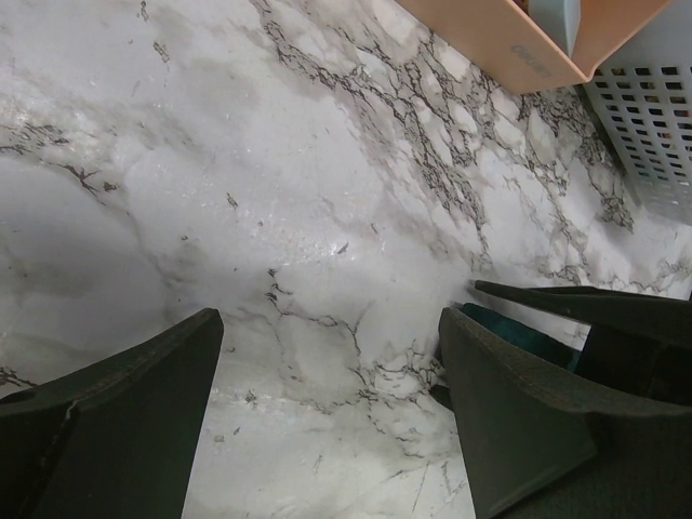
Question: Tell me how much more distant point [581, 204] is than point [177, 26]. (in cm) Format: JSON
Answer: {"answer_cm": 16.8}

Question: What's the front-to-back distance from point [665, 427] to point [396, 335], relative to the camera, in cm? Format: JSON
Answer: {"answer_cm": 17.5}

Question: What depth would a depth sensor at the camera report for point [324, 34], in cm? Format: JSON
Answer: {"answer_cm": 17.2}

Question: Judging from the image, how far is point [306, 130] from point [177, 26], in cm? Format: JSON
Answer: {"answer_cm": 5.7}

